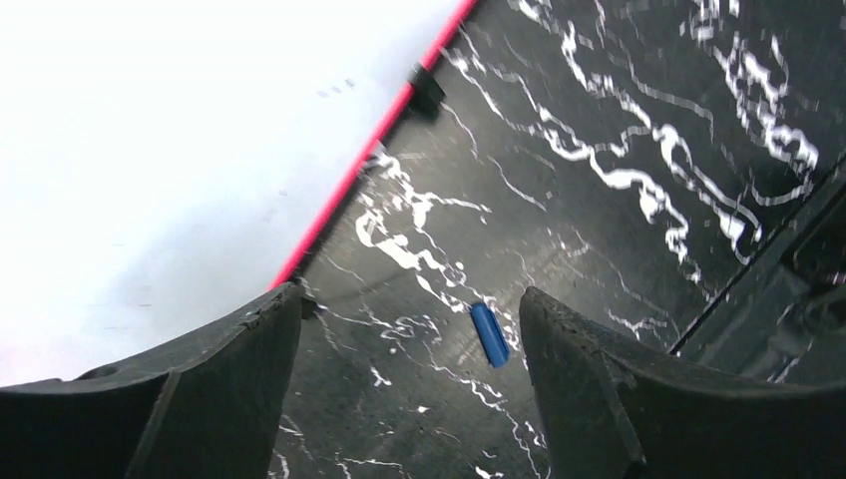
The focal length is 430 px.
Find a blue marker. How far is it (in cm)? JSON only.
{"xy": [495, 344], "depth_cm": 28.2}
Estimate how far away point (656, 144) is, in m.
0.306
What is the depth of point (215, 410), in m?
0.088
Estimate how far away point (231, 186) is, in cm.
21.4
